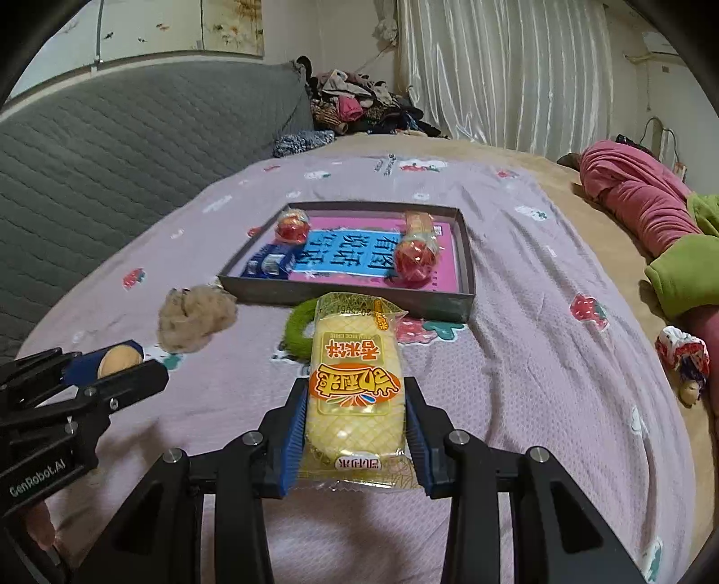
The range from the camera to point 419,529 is 0.127 m.
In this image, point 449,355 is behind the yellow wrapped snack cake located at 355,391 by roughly 0.132 m.
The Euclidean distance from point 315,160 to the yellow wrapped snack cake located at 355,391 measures 0.881 m.
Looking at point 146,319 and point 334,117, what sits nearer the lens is point 146,319.
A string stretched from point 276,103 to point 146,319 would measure 1.346 m.
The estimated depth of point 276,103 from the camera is 1.070 m.
